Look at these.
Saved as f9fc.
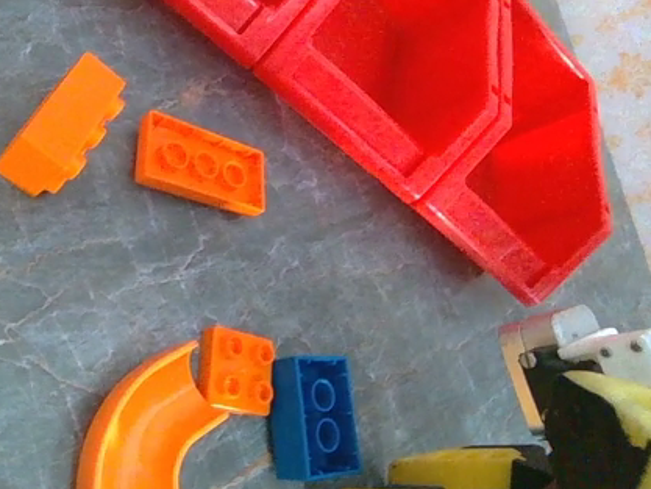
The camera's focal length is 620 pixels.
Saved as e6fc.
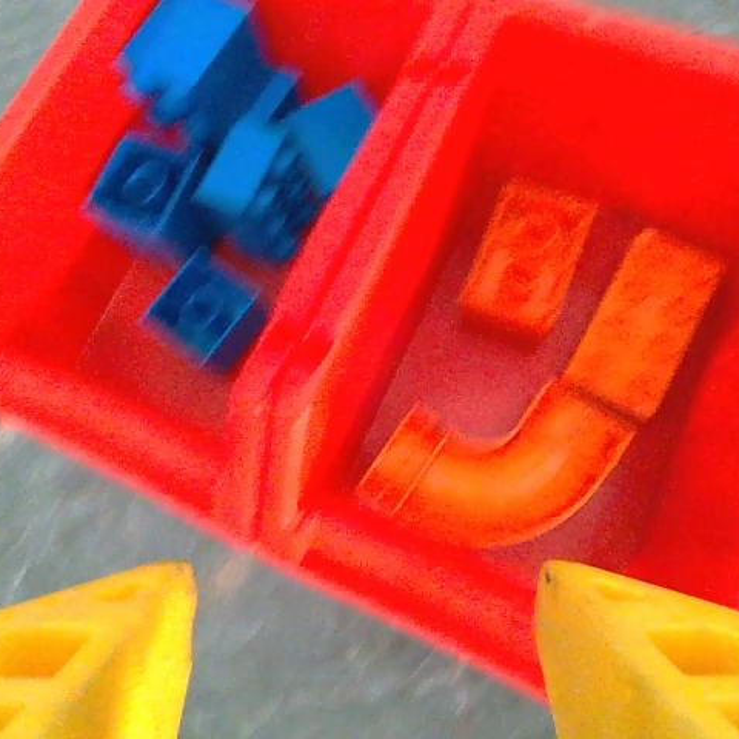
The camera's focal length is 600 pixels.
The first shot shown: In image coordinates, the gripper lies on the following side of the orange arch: right.
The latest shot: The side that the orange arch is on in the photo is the right.
